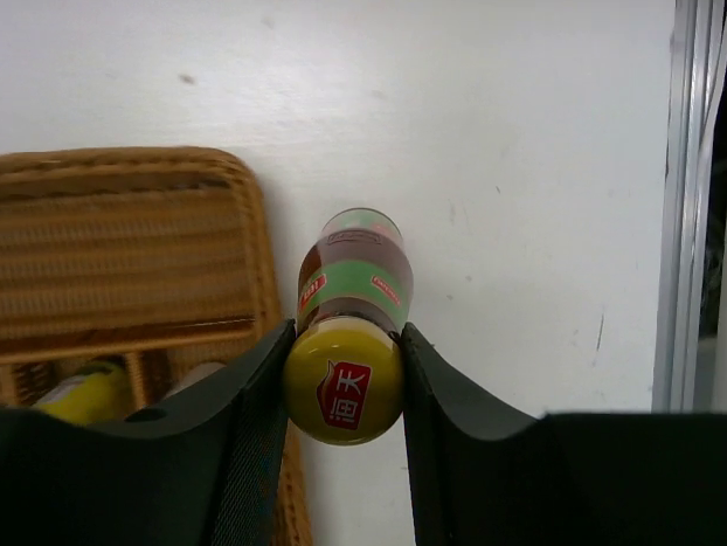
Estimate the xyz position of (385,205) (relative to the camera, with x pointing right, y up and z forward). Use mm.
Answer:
(17, 54, 369)

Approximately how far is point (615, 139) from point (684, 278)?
145 millimetres

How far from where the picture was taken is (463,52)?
1.168 ft

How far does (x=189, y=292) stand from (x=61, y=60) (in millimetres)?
191

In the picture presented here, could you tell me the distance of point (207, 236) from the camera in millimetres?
355

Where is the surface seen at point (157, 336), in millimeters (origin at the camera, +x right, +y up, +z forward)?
(-146, -45, 324)

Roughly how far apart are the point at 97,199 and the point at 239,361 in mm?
301

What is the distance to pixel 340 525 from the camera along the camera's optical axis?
1.355 feet

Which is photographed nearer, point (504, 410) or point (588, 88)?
point (504, 410)

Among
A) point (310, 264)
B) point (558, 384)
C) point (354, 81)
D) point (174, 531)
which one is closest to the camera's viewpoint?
point (174, 531)

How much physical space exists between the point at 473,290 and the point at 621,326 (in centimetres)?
14.2

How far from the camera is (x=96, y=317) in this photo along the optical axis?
358mm

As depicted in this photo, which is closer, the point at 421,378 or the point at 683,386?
the point at 421,378

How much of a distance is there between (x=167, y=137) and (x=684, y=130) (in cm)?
42.1

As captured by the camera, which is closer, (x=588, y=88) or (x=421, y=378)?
(x=421, y=378)

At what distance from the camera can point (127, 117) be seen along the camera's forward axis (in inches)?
13.52

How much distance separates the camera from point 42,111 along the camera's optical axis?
33.7cm

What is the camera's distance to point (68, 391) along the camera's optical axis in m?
0.30

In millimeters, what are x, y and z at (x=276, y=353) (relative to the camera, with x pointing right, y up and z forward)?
(-22, -20, 115)

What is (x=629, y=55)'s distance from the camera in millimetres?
367

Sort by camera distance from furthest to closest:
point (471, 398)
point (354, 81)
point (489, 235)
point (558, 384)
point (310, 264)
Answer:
point (558, 384) > point (489, 235) > point (354, 81) > point (310, 264) > point (471, 398)

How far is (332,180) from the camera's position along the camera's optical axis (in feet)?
1.19

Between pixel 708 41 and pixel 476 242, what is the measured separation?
0.825 feet
